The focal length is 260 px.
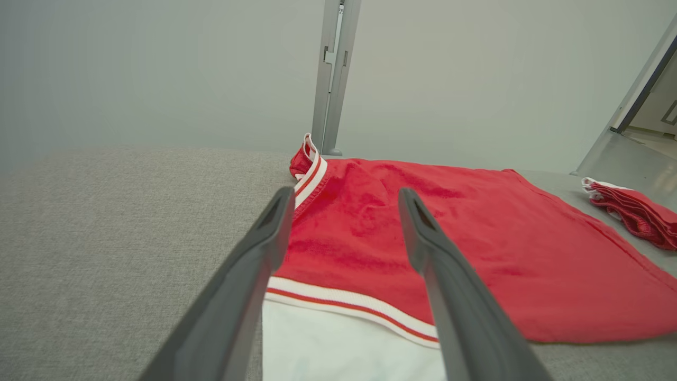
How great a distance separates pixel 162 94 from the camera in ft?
2.005

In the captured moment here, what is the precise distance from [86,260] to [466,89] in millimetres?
827

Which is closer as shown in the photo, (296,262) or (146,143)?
(296,262)

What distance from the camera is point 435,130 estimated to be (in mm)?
769

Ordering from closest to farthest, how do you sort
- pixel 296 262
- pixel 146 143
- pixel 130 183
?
pixel 296 262 → pixel 130 183 → pixel 146 143

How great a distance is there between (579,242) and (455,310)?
37.2cm

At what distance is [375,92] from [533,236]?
50.4 centimetres

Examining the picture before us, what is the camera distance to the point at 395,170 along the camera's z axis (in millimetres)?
341

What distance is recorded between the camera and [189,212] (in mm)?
255

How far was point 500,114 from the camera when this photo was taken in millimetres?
771

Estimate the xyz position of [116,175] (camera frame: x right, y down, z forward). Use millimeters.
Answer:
(-259, -7, 294)

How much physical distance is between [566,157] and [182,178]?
3.847 ft

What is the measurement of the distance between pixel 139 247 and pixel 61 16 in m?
0.640

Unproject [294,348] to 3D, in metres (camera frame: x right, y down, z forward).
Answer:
(-0.028, 0.110, 0.167)

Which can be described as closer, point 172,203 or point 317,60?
point 172,203

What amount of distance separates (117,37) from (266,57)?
1.048 ft

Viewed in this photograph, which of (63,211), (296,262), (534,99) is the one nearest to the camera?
(296,262)

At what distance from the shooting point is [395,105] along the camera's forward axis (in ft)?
2.328

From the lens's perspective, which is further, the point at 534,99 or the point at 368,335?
the point at 534,99

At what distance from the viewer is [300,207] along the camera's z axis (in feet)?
0.793

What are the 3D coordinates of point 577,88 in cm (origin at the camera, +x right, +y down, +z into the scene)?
(73.5, -28.4, 76.0)

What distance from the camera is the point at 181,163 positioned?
0.337m

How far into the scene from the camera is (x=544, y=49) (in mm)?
682
